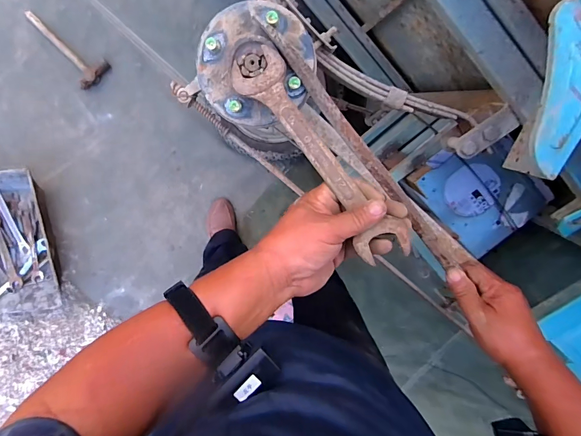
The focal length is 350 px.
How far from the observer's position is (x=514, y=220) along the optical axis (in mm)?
771

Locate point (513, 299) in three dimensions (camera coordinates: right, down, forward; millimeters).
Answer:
(239, 86, 416)

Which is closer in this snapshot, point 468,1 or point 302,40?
point 302,40

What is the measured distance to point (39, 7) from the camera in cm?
100.7

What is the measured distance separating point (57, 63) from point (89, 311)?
892 mm

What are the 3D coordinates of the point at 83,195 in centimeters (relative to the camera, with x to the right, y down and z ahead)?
(-72.8, -8.2, 116.5)

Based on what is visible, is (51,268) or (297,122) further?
(51,268)

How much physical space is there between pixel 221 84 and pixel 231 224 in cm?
83.7

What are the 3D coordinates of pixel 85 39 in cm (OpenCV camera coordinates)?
(-69.1, -60.0, 107.6)

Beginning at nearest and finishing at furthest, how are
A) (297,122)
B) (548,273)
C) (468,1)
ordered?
(297,122)
(468,1)
(548,273)

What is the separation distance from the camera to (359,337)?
69.9 cm

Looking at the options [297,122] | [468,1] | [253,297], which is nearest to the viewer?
[253,297]

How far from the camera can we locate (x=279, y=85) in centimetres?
36.1

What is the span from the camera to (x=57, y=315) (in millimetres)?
1302

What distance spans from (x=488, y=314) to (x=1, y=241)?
4.758ft

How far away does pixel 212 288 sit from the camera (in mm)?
314

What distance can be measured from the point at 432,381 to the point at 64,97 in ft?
5.539

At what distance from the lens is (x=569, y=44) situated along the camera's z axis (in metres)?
0.354

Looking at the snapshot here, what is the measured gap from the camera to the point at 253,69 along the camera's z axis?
0.367 metres

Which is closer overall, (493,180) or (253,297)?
(253,297)

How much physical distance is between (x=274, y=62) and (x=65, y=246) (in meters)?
1.176

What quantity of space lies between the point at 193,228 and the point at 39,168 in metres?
0.565

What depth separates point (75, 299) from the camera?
1267 mm
